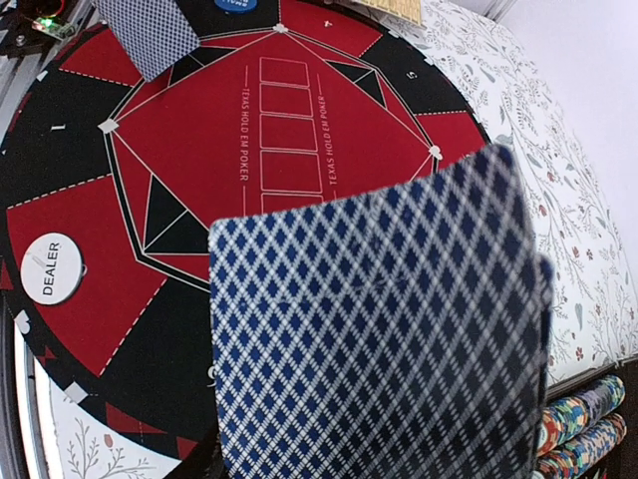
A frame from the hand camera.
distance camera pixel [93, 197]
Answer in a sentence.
The z-distance from the camera to pixel [93, 197] is 19.5cm.
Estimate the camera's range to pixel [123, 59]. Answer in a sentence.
Relative to the camera, pixel [123, 59] sits at a depth of 24.2cm.
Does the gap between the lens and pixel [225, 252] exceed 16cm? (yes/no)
No
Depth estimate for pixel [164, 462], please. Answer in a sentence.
From the lens, pixel [164, 462] is about 15.5cm away.
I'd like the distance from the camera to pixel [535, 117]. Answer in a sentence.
In this image, the depth of pixel [535, 117] is roughly 42.6cm.
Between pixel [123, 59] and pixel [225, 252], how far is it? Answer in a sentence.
Going straight from pixel [225, 252] to pixel [123, 59] covers 28.9cm.
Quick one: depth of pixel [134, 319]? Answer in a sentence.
In this image, the depth of pixel [134, 319] is roughly 17.9cm.
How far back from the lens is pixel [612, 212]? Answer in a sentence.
From the viewpoint of this photo, pixel [612, 212] is 41.5cm away.
